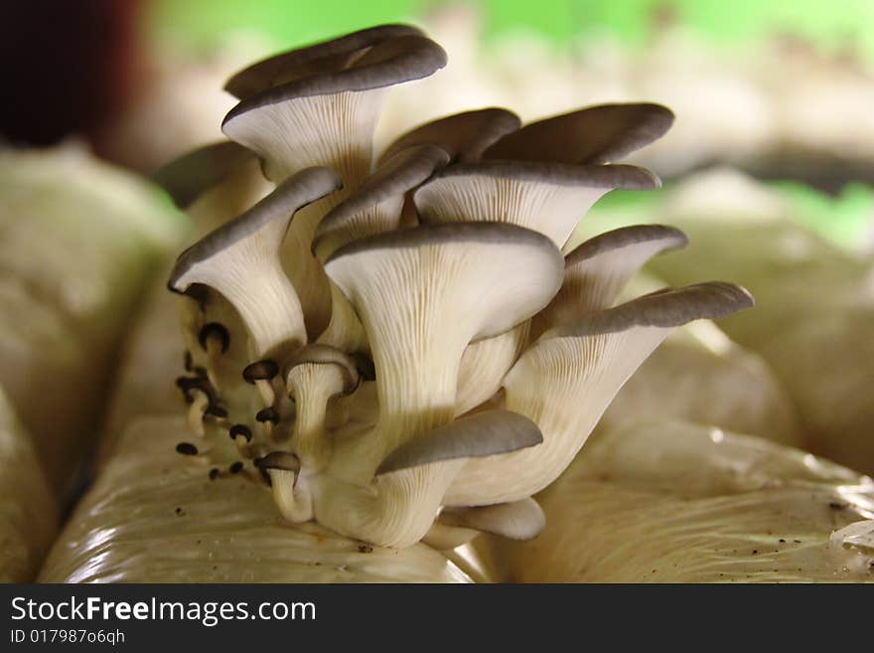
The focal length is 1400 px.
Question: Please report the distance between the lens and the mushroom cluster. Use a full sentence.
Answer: The distance between the lens and the mushroom cluster is 376mm.

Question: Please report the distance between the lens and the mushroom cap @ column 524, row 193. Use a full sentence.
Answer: The distance between the lens and the mushroom cap @ column 524, row 193 is 374mm.

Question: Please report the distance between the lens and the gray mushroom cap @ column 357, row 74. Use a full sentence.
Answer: The distance between the lens and the gray mushroom cap @ column 357, row 74 is 370mm.

